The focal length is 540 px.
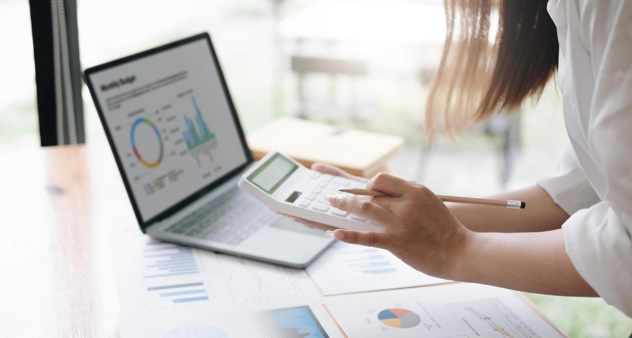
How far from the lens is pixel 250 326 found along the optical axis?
0.68m

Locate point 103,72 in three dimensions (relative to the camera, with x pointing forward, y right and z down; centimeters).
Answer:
(91, -36, -16)

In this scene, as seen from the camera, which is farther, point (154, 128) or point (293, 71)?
point (293, 71)

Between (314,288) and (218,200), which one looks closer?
(314,288)

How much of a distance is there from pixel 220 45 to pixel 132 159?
3030 mm

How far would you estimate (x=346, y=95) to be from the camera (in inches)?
149

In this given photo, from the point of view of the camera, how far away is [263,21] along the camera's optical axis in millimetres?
3809

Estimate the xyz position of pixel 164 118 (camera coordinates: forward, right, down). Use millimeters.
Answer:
(988, -276, -92)

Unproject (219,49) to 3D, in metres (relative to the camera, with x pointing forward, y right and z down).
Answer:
(3.80, -0.68, -0.84)

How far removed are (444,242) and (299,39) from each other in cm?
260

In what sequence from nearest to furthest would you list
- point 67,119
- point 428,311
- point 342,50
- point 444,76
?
point 428,311 → point 444,76 → point 67,119 → point 342,50

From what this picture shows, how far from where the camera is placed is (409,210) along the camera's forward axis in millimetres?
664

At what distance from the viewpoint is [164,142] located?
3.22ft

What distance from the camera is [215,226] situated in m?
0.92

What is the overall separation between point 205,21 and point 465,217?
321 cm

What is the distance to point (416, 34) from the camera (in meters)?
2.80

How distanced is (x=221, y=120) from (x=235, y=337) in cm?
56

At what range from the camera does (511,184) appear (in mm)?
2914

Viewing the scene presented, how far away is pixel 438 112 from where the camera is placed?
92 centimetres

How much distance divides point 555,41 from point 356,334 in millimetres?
509

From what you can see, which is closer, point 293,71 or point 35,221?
point 35,221

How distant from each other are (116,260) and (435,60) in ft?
8.55

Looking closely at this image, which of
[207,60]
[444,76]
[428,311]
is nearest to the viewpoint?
[428,311]
